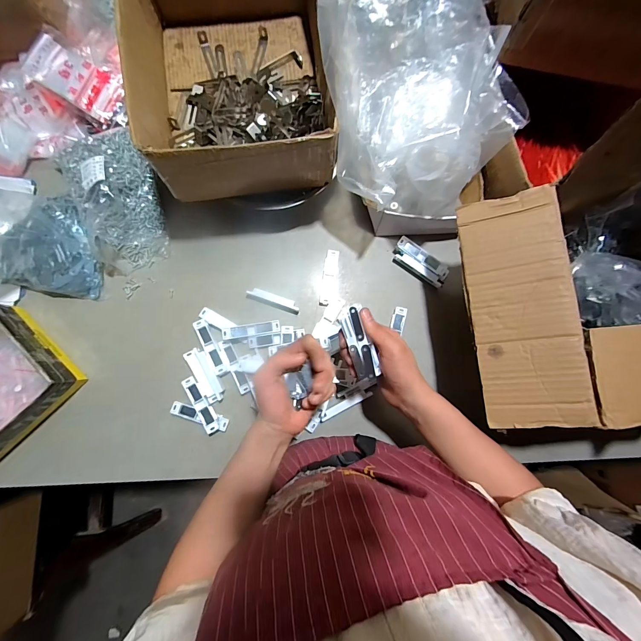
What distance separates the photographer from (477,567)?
20.3 cm

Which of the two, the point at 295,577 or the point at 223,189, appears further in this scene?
the point at 223,189

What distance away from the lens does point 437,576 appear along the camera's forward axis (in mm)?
198

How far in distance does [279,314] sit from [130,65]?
1.251 ft

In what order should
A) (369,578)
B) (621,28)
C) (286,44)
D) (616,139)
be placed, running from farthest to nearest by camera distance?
(286,44)
(621,28)
(616,139)
(369,578)

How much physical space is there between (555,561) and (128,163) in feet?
2.29

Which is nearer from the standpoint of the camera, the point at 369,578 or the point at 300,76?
the point at 369,578

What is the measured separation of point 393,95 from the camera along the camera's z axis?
1.526 ft

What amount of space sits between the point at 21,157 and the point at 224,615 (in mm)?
742

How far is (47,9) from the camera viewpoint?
0.51m

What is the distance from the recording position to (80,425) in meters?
0.52

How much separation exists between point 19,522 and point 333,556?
869 millimetres

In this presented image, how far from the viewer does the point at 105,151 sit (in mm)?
499

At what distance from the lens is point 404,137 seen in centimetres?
46.9

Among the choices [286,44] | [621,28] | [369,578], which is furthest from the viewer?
[286,44]

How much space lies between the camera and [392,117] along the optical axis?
0.47m

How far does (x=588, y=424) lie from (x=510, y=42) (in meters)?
0.50

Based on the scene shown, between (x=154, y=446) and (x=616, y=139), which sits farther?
(x=154, y=446)

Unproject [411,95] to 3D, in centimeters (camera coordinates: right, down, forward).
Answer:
(13.3, -33.2, 46.5)

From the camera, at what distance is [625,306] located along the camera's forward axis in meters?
0.41

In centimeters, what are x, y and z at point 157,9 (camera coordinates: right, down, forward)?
(-24.8, -47.4, 48.1)

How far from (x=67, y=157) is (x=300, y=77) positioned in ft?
1.30

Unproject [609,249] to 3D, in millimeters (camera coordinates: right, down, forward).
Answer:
(421, -103, 459)
